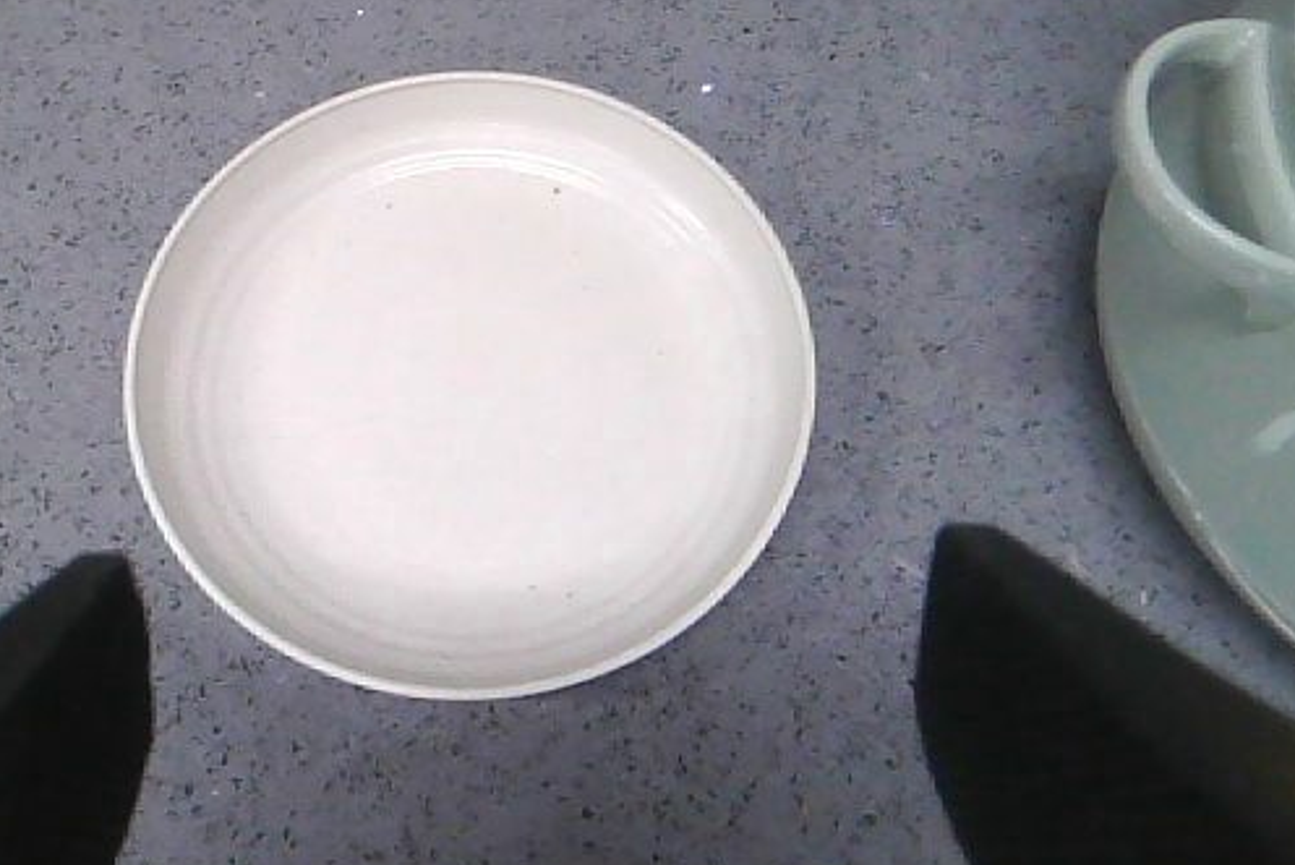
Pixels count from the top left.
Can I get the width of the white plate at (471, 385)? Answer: 190mm
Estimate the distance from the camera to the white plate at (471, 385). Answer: 383mm
